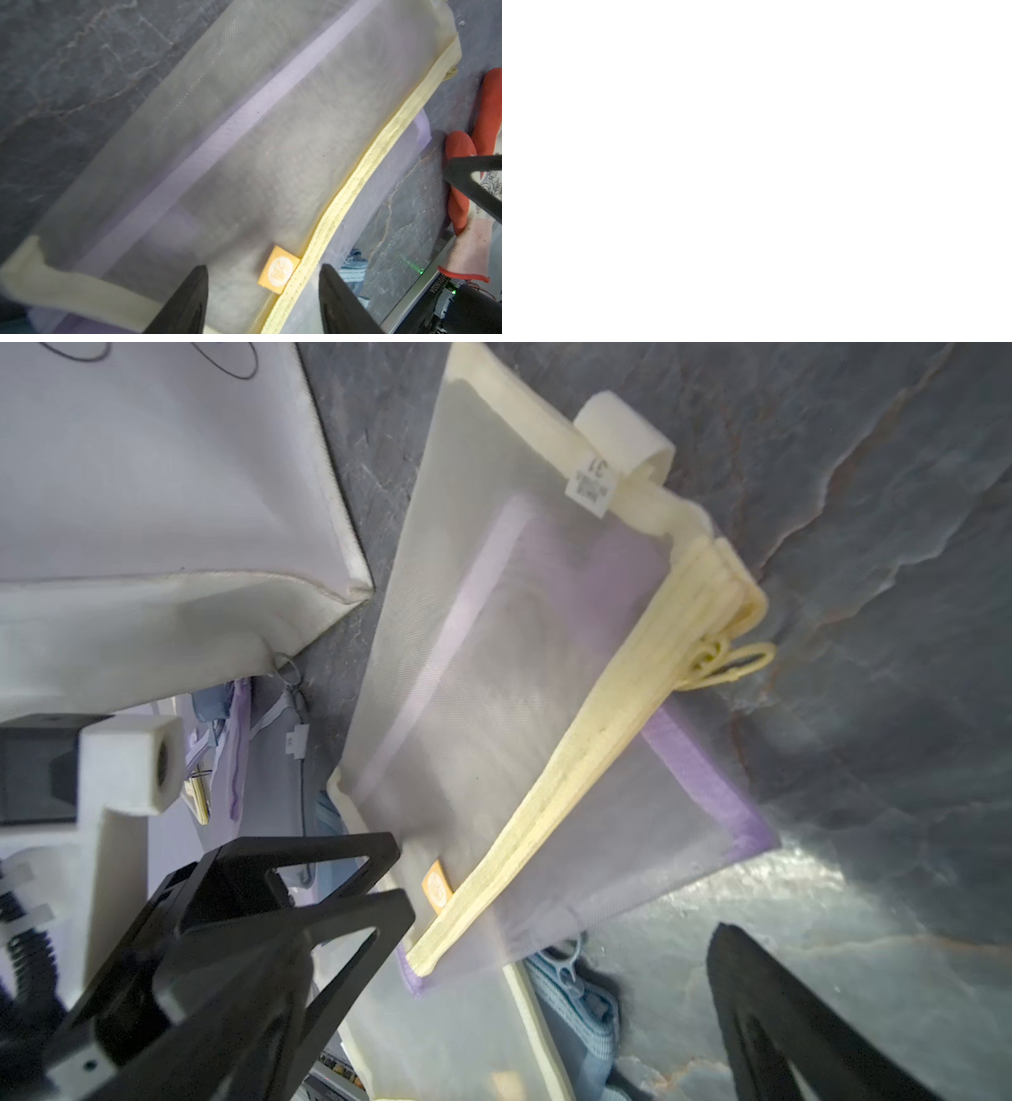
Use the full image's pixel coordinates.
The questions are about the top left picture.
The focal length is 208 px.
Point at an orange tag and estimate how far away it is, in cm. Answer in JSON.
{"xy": [279, 270], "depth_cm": 13.0}
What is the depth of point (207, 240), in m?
0.106
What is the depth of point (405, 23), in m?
0.134
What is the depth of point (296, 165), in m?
0.118
